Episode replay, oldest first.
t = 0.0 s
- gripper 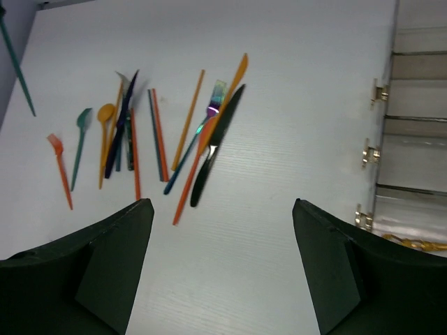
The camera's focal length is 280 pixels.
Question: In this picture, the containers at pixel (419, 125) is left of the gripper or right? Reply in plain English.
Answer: Pretty sure it's right.

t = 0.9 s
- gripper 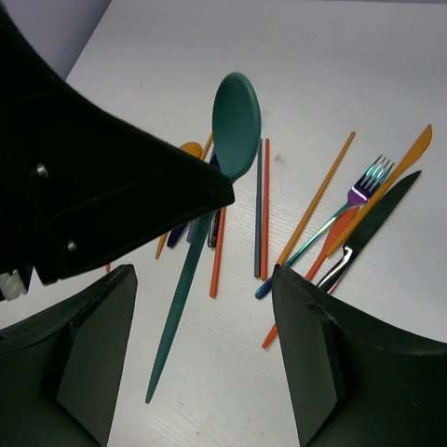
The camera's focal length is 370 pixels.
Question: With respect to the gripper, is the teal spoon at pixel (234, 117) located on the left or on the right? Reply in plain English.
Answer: My answer: right.

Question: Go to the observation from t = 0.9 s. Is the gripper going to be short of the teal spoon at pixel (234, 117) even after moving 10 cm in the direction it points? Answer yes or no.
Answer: No

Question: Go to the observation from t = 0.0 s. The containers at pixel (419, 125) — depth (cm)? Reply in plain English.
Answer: About 32.0 cm from the camera.

